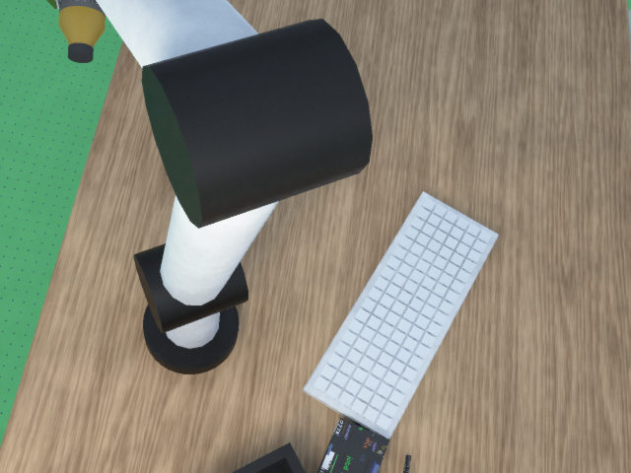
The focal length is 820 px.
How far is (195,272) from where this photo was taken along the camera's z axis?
0.737 meters

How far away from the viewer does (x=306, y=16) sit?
136.9cm

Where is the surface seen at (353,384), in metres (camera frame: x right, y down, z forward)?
(0.050, 0.197, 1.094)

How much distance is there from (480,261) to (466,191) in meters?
0.124

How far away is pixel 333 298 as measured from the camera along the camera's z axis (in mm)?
1162

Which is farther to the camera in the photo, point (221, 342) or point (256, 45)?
point (221, 342)

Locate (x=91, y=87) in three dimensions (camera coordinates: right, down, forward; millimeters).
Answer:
(-587, -391, 2159)

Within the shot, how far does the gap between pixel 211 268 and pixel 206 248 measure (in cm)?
7.1

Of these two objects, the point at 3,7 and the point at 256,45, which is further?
the point at 3,7

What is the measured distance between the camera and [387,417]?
3.559ft

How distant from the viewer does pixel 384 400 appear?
3.578 feet

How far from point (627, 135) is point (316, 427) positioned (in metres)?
0.712

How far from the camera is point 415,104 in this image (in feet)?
4.338

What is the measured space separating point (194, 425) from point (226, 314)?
147 millimetres

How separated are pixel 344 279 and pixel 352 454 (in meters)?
0.252

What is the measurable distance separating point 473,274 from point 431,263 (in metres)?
0.063

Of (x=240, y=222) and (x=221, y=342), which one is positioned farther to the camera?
(x=221, y=342)

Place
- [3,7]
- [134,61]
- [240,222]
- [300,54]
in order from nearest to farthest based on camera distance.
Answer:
1. [300,54]
2. [240,222]
3. [134,61]
4. [3,7]

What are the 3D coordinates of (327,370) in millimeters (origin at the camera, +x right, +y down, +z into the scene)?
(16, 178, 1098)

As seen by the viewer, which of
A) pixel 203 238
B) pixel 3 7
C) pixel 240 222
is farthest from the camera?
pixel 3 7

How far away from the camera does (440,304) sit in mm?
1164

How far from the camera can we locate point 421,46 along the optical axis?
1374 mm

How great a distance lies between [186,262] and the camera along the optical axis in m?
0.715
